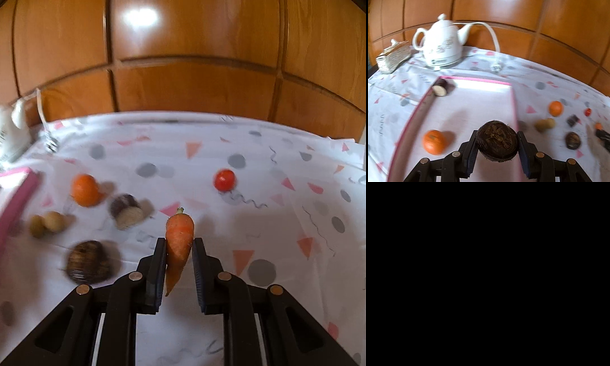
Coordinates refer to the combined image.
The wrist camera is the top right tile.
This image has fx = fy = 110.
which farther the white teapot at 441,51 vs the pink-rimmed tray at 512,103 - The white teapot.
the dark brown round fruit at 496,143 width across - 4.0 cm.
